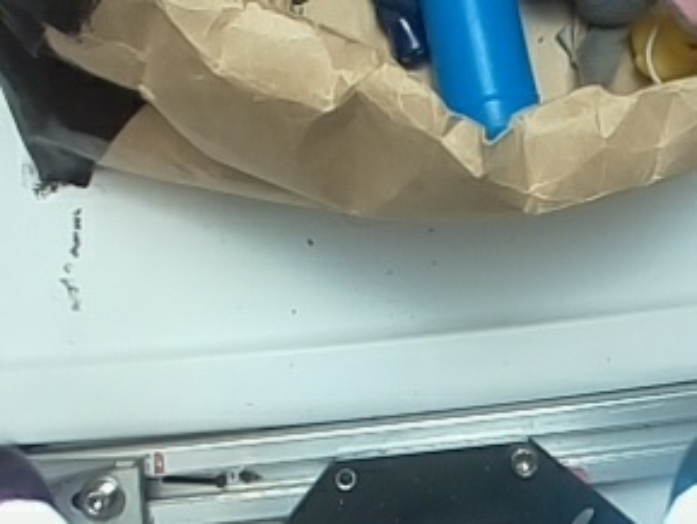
Query: Which sits further from the lens, the spot at pixel x=75, y=445 or the spot at pixel x=543, y=165?
Result: The spot at pixel x=75, y=445.
Query: How far away does the spot at pixel x=596, y=54 sit from the point where this was shot (cm)?
Result: ~26.6 centimetres.
Query: Give me the depth of the spot at pixel x=396, y=32. Give it in cm.
Result: ~26.8 centimetres.
Query: Estimate depth: the spot at pixel x=104, y=476. Give it in cm.
Result: ~28.6 centimetres.
